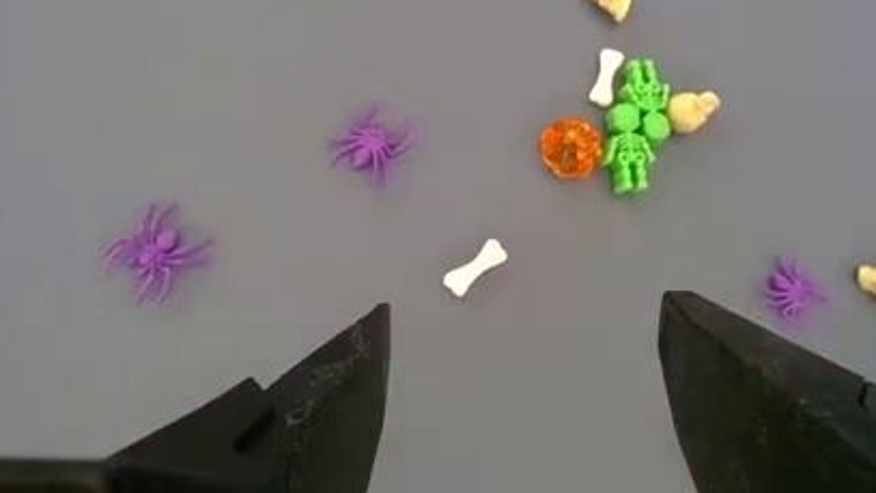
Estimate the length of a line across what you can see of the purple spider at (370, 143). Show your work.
Actual span ~ 2.1 cm
Endpoints: (347, 129), (394, 159)
Span in the image = sqrt((394 - 347)**2 + (159 - 129)**2) = 56 px
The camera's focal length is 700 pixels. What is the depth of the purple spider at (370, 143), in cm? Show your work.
Distance = focal length * actual span / span in the image = 700 * 2.1 / 56 = 26.2 cm
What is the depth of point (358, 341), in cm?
8.6
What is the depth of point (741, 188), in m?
0.285
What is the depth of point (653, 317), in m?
0.263
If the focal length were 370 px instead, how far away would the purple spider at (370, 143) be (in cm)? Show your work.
Distance = focal length * actual span / span in the image = 370 * 2.1 / 56 = 13.9 cm
